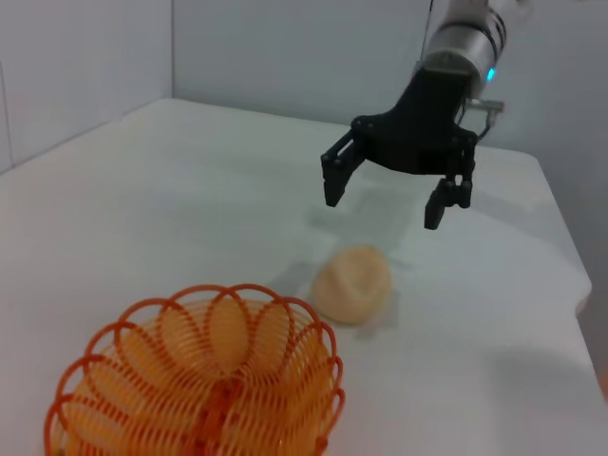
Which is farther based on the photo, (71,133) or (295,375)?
(71,133)

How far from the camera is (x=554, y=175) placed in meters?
0.889

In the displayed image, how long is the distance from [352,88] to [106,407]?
68.9 cm

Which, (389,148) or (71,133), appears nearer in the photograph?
(389,148)

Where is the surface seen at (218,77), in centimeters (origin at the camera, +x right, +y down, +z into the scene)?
(-12.7, -24.5, 92.7)

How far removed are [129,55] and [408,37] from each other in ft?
1.291

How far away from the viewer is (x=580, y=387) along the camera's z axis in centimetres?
39.8

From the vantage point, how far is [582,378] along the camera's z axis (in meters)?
0.407

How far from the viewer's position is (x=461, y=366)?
0.403 m

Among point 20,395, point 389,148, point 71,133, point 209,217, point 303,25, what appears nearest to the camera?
point 20,395

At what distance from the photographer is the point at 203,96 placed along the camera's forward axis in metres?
0.946

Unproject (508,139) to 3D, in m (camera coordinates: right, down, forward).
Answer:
(0.319, -0.139, 0.882)

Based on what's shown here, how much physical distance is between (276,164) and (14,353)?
422mm

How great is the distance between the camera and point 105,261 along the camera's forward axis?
476 millimetres

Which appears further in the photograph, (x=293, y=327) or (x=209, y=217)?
(x=209, y=217)

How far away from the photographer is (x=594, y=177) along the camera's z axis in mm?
877

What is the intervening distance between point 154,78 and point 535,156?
587 millimetres

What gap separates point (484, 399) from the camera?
0.375 metres

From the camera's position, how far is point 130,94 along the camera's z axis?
0.821 meters

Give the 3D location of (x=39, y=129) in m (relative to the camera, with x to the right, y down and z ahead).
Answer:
(-0.285, -0.112, 0.646)

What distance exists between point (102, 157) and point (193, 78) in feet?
1.007

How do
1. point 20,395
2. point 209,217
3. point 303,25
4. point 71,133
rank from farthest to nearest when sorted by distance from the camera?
point 303,25 > point 71,133 > point 209,217 > point 20,395

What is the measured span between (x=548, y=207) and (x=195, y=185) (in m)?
0.415
